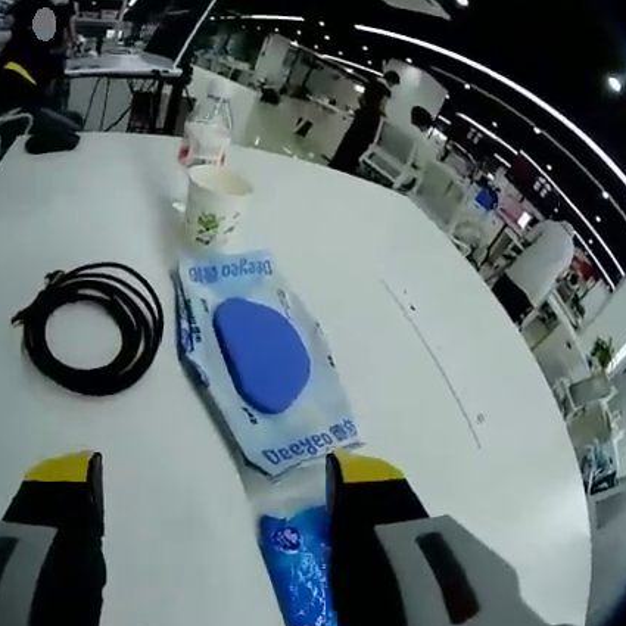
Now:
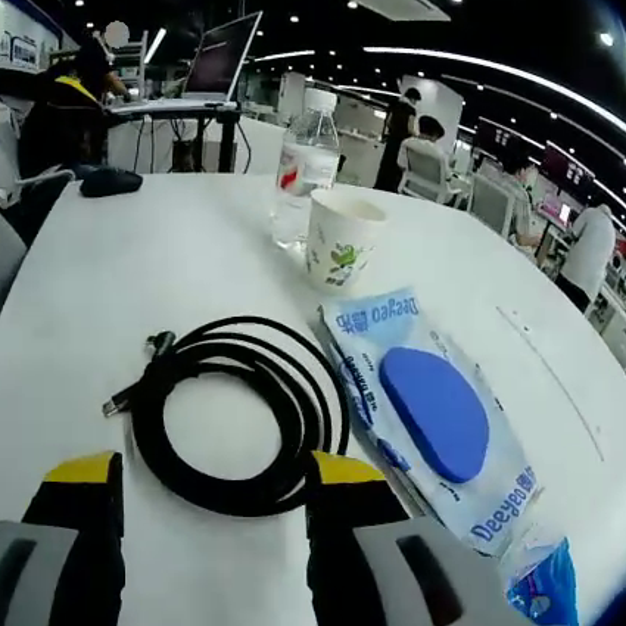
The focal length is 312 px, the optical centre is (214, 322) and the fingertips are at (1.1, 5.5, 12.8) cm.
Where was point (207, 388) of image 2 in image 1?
[77, 310]
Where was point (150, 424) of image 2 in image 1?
[36, 334]
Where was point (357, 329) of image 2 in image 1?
[206, 280]
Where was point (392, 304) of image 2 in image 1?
[243, 263]
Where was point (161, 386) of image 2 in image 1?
[47, 308]
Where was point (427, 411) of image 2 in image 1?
[247, 350]
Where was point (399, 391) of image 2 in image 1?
[225, 330]
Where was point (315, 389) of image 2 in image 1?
[153, 317]
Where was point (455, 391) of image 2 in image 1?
[283, 340]
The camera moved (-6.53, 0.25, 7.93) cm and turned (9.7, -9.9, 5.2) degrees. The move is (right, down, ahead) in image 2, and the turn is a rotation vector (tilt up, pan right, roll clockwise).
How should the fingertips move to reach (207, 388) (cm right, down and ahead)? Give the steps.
Same point in image 1: (77, 310)
Lens distortion: too large to triangulate
Depth by eye: about 18.2 cm
Right of the camera: about -0.4 cm
Down from the camera: about 4.0 cm
Offset = (right, down, depth) - fingertips = (-0.4, 4.0, 18.2) - (1.1, 5.5, 12.8) = (-1.5, -1.5, 5.4) cm
Is that point where the fingertips would close? no
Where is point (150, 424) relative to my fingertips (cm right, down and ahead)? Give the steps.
Same point in image 1: (36, 334)
Lens distortion: too large to triangulate
Depth by eye: about 15.0 cm
Right of the camera: about -3.2 cm
Down from the camera: about 5.2 cm
Offset = (right, down, depth) - fingertips = (-3.2, 5.2, 15.0) - (1.1, 5.5, 12.8) = (-4.3, -0.3, 2.2) cm
Is that point where the fingertips would close? no
